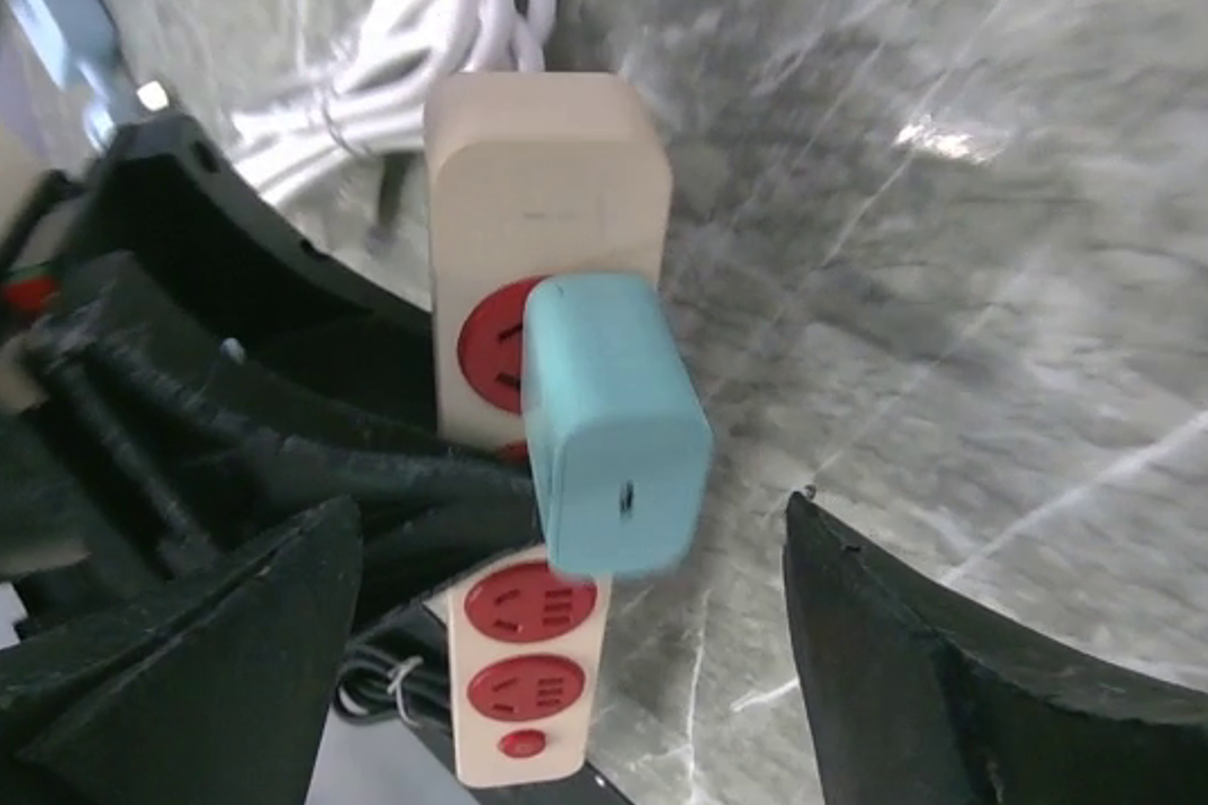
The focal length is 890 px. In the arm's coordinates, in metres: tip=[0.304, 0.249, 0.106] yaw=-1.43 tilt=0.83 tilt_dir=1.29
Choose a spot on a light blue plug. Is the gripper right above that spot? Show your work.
Light blue plug: at (618, 434)
Where the gripper would land: (597, 497)
Error right in the picture ~ 0.003 m
Error up in the picture ~ 0.013 m
Picture right, in the arm's axes = (cos(yaw), sin(yaw)) = (cos(-1.43), sin(-1.43)) = (0.140, -0.990)
Picture up, in the arm's axes = (-sin(yaw), cos(yaw)) = (0.990, 0.140)
Move = error right * picture right + error up * picture up = 0.003 * (0.140, -0.990) + 0.013 * (0.990, 0.140) = (0.013, -0.001) m
New position = tip + move = (0.304, 0.249) + (0.013, -0.001) = (0.317, 0.248) m
Distance to move = sqrt(0.013**2 + (-0.001)**2) = 0.013 m
Lined up (within 0.02 m)? 0.013 < 0.02, so yes
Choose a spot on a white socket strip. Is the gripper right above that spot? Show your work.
White socket strip: at (548, 172)
Where the gripper would land: (597, 497)
Error right in the picture ~ -0.033 m
Error up in the picture ~ 0.045 m
Picture right, in the arm's axes = (cos(yaw), sin(yaw)) = (cos(-1.43), sin(-1.43)) = (0.140, -0.990)
Picture up, in the arm's axes = (-sin(yaw), cos(yaw)) = (0.990, 0.140)
Move = error right * picture right + error up * picture up = -0.033 * (0.140, -0.990) + 0.045 * (0.990, 0.140) = (0.040, 0.039) m
New position = tip + move = (0.304, 0.249) + (0.040, 0.039) = (0.344, 0.288) m
Distance to move = sqrt(0.040**2 + 0.039**2) = 0.056 m
Lined up (within 0.02 m)? 0.056 >= 0.02, so no
